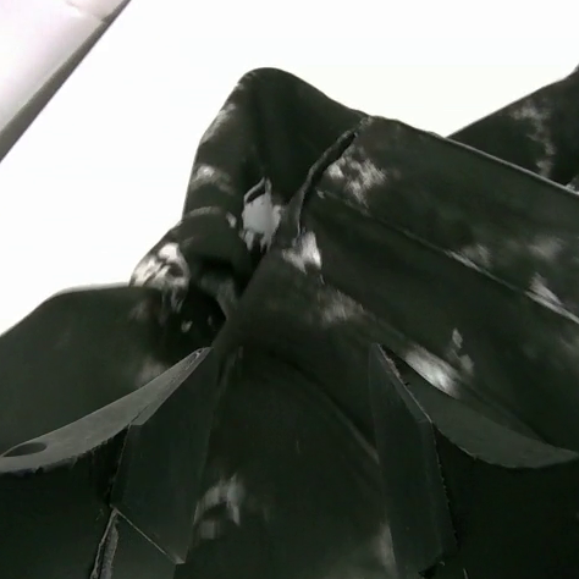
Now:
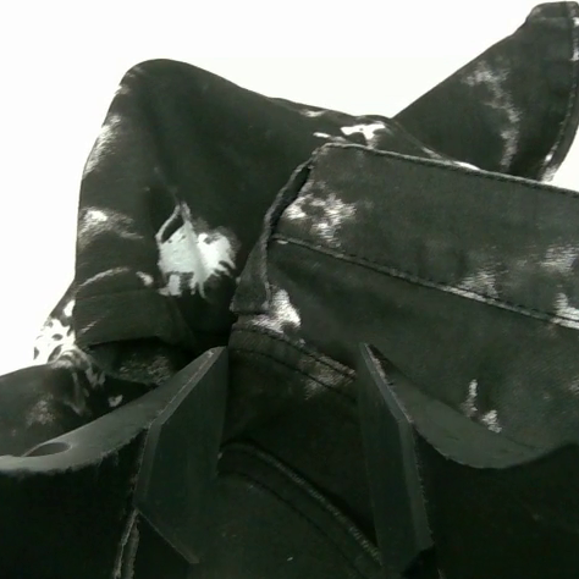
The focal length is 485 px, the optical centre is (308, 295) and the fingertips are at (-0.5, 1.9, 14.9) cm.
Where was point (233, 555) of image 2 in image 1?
[254, 461]
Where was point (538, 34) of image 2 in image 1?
out of view
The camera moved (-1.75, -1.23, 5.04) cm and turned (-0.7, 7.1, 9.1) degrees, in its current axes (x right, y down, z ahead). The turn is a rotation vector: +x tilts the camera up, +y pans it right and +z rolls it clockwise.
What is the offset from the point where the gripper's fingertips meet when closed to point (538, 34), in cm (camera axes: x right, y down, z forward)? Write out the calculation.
Same point in image 1: out of view, so can't triangulate
Estimated depth ≈ 22.1 cm
Right of the camera ≈ 10.6 cm
Down from the camera ≈ -12.1 cm
Offset = (right, down, depth) − fingertips = (10.6, -12.1, 22.1) − (-0.5, 1.9, 14.9) = (11.1, -14.0, 7.2) cm
Between the fingers? no
